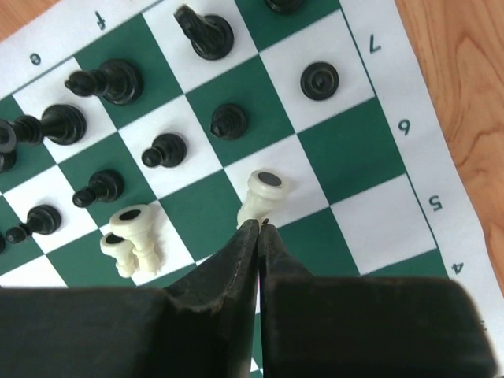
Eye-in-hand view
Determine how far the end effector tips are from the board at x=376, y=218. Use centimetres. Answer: I'd put it at 5.5 centimeters.
